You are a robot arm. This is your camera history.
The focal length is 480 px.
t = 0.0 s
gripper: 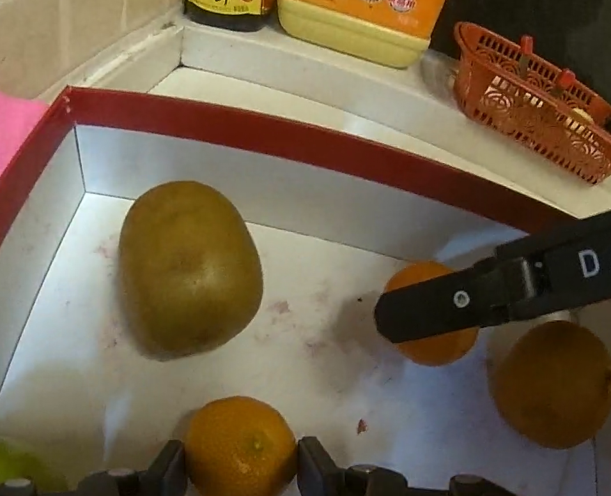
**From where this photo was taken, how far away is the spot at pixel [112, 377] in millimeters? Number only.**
173

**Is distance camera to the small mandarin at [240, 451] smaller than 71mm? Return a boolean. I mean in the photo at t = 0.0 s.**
False

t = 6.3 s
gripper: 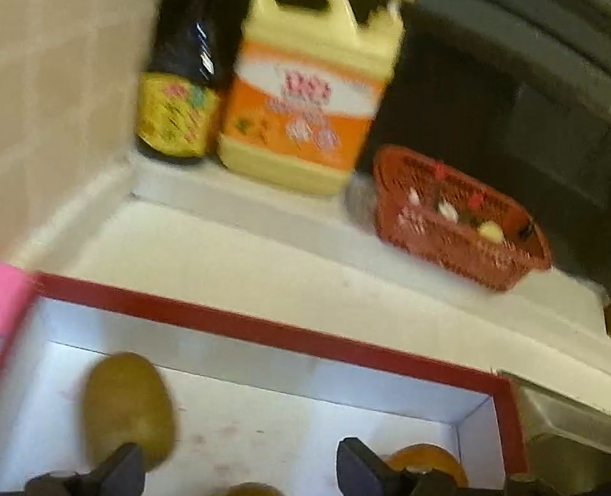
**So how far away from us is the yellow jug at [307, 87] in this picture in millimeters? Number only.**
434

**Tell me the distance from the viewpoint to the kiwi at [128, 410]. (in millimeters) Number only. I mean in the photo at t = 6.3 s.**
215

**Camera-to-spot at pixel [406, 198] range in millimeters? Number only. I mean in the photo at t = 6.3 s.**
452

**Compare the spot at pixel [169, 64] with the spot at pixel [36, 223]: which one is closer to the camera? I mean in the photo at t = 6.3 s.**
spot at pixel [36, 223]

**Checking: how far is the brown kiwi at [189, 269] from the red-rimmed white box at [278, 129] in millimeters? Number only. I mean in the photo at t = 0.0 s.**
73

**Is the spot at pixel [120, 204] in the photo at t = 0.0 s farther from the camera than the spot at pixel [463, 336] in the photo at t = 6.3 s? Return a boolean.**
False

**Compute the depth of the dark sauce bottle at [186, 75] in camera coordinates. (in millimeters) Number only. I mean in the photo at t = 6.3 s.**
426

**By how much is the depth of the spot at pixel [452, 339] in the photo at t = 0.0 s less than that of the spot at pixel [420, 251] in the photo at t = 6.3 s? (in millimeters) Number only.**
313

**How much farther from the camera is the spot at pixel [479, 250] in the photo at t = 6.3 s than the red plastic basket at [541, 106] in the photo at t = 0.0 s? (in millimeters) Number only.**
96

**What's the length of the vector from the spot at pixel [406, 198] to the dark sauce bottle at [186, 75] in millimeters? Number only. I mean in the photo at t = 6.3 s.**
238

